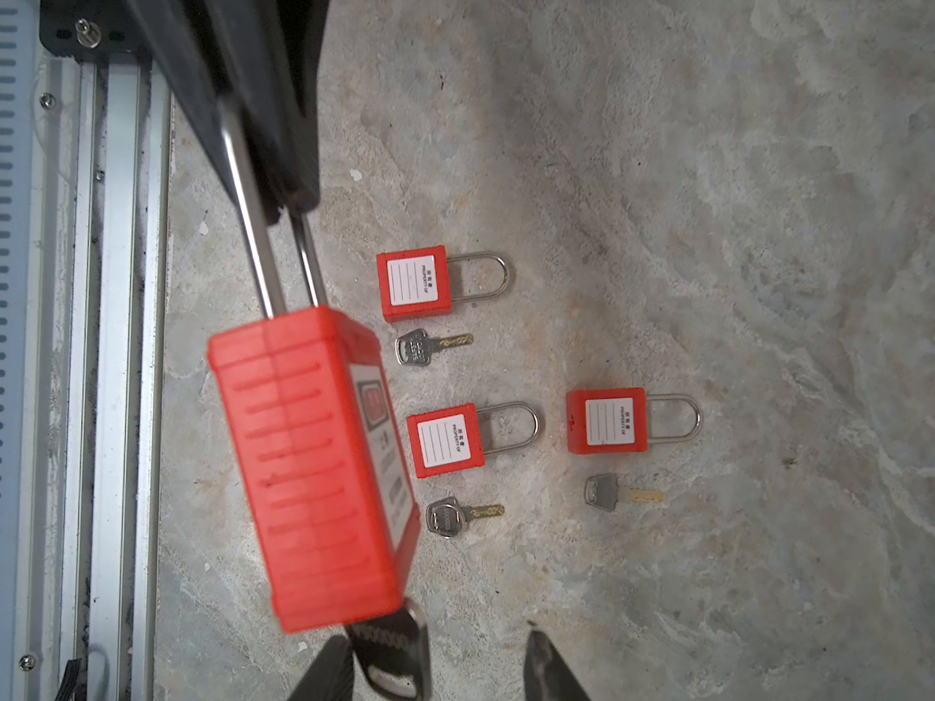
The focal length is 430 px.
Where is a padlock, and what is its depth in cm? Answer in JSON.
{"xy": [606, 413], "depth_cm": 27.8}
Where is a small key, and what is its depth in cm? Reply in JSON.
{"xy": [417, 346], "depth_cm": 29.7}
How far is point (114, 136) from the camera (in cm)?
30.0
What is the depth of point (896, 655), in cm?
29.7
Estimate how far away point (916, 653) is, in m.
0.30
